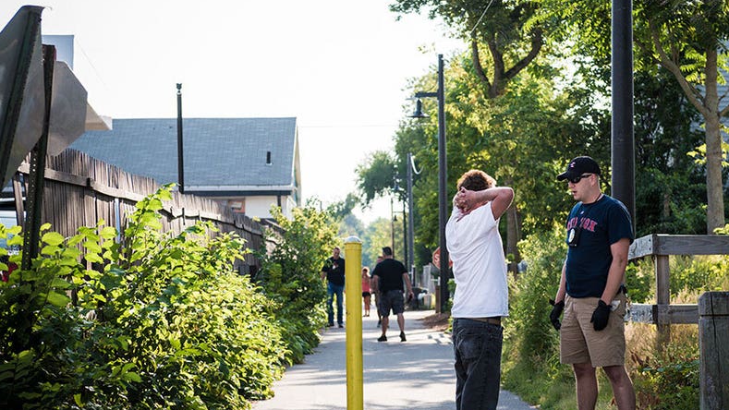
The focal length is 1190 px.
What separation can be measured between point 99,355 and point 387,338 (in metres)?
18.3

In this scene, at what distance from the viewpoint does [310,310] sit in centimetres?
2335

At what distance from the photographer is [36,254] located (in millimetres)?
6842

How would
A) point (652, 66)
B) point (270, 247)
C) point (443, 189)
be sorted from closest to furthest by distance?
1. point (652, 66)
2. point (270, 247)
3. point (443, 189)

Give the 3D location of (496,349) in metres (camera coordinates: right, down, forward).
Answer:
(0.86, 0.94, 7.75)

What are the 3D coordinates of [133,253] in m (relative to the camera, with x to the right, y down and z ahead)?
(-1.48, 0.31, 7.77)

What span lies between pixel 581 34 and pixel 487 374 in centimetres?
1300

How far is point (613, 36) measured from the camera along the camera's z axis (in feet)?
34.2

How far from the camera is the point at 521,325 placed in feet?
45.1

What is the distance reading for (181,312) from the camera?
9064 mm

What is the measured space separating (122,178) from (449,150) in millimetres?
30947

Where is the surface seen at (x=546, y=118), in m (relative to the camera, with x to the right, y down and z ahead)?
(4.48, -2.13, 29.18)

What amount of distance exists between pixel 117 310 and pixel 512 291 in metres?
11.2

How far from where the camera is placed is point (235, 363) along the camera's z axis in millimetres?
10837

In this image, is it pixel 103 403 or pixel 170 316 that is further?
pixel 170 316

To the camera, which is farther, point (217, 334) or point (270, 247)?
point (270, 247)

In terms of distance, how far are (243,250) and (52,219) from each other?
10.1ft

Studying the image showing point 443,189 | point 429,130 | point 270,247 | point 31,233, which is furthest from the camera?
point 429,130

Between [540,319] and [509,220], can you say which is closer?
[540,319]

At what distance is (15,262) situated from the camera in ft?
22.4

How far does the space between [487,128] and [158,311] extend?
84.9ft

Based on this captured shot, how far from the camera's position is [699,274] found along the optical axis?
1304 cm

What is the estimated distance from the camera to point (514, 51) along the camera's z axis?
124ft
